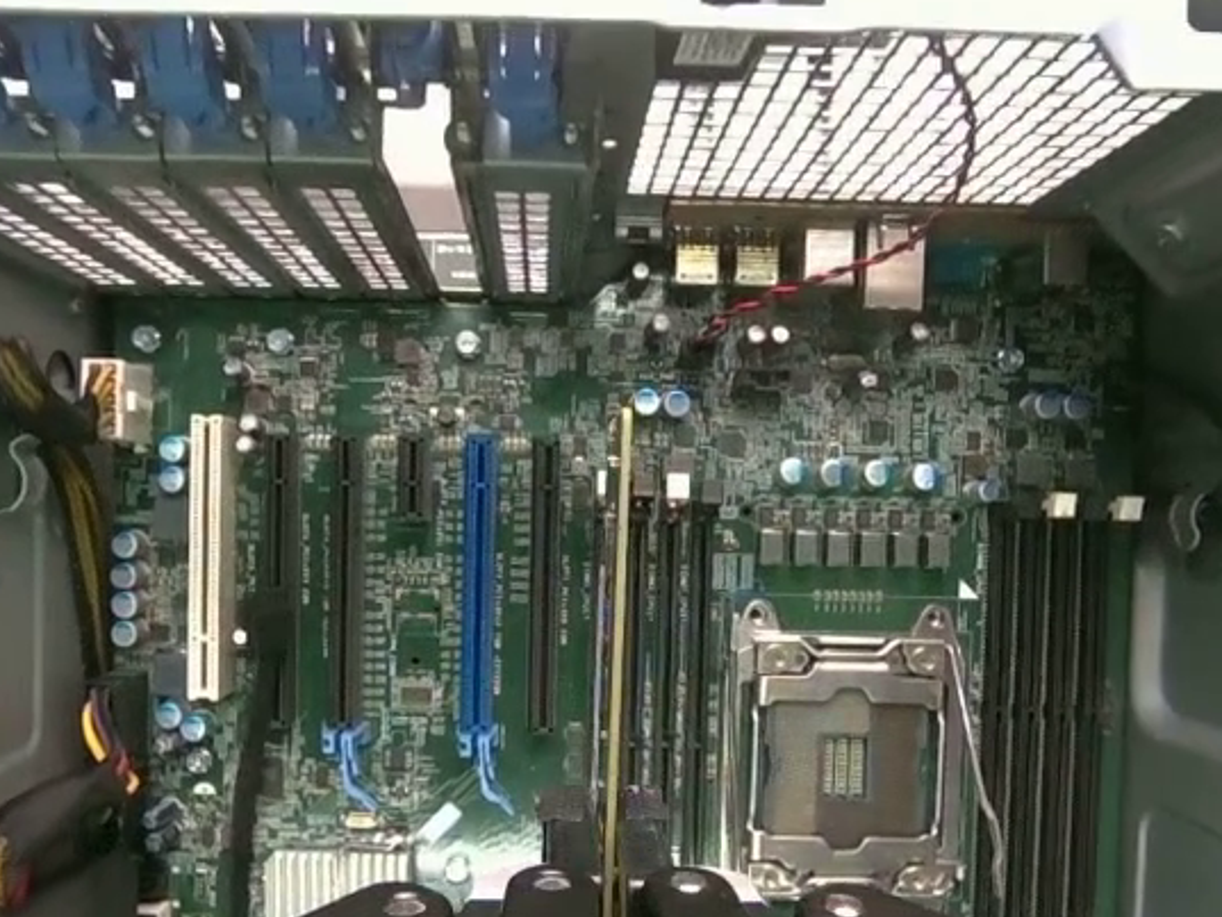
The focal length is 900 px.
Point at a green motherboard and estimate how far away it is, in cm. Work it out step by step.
Position in the image: (829, 449)
Opposite edges: (124, 636), (989, 576)
Size in pixels = sqrt((989 - 124)**2 + (636 - 576)**2) = 867 px
Real size ~ 27.2 cm
Depth = focal length * real size / size in pixels = 900 * 27.2 / 867 = 28.2 cm
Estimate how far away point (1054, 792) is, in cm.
28.1
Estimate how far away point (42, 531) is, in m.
0.26
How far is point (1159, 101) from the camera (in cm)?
17.4
